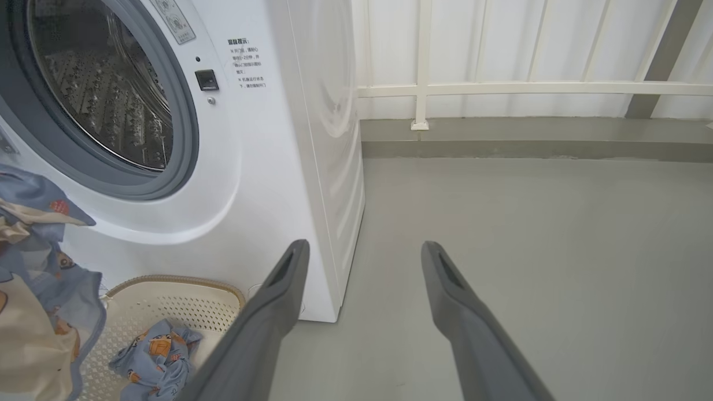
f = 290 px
How far away does point column 244, row 35 sit from the point where this was shot, in mm?
=> 241mm
From the camera's point of view, which is nearer: point column 551, row 278 or the white railing at pixel column 507, row 86?
=> point column 551, row 278
Compared with point column 283, row 67, is point column 339, row 15 farther from the camera? True or false?
=> true
Find the distance between point column 505, row 50 and the camera. I need it in mm.
=> 847mm
What's the length of the vector from point column 244, row 35 to the white railing at pixel column 507, row 86, in mm?
=> 863mm
Give the depth of point column 659, row 277 relative to the camera. I need it in mm.
=> 502mm
What's the depth of point column 276, row 154 in this frame, in mm?
=> 306mm
